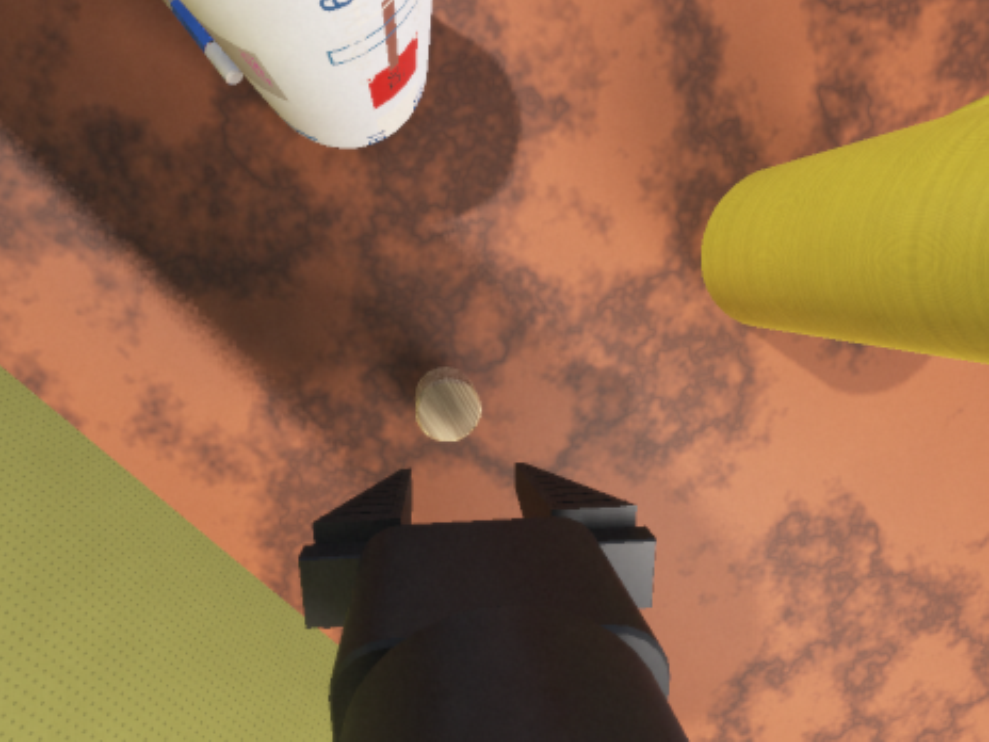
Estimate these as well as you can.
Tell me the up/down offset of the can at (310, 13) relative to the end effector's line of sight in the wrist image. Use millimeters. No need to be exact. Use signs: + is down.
-139

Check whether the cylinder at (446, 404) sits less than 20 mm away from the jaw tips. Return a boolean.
false

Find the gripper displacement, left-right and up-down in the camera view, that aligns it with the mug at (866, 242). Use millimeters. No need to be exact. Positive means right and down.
(+130, -93)

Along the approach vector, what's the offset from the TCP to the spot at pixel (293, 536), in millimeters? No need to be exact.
43

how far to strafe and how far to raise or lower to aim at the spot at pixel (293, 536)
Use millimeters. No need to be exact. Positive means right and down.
(-87, +57)

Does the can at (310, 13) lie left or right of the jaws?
left

